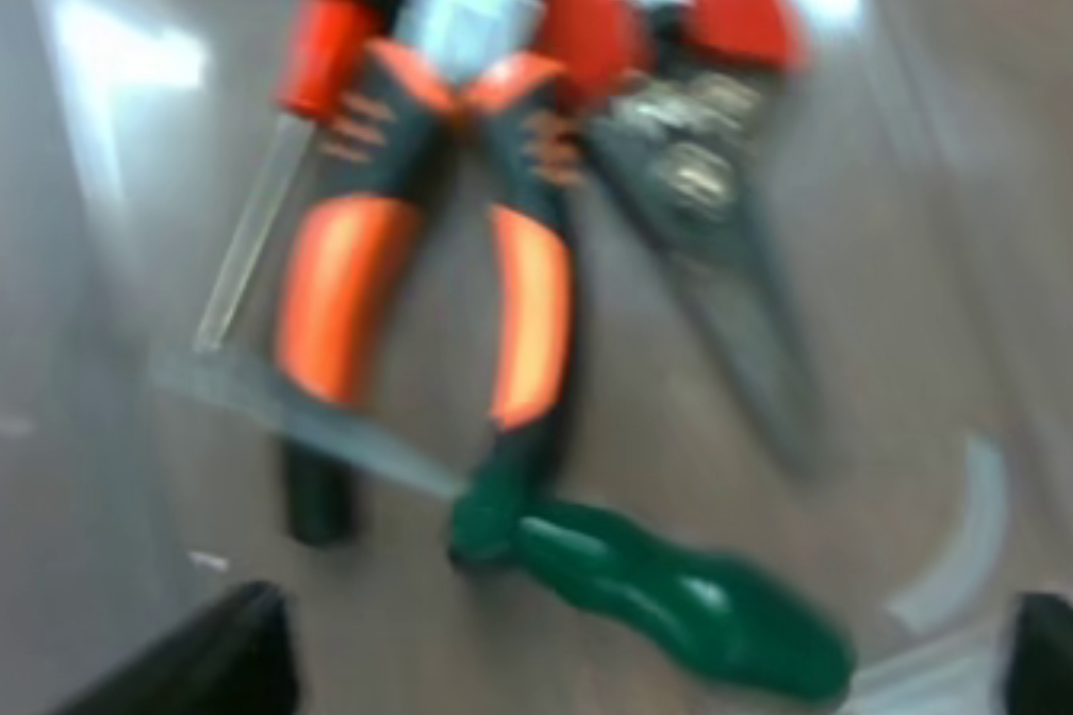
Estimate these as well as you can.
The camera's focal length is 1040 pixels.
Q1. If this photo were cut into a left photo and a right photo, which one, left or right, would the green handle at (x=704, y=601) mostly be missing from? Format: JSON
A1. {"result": "left"}

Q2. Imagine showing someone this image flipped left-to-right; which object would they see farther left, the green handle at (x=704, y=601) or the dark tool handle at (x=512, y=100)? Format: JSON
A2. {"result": "the green handle"}

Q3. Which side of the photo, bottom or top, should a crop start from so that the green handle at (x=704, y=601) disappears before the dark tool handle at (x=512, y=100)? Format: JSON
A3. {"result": "bottom"}

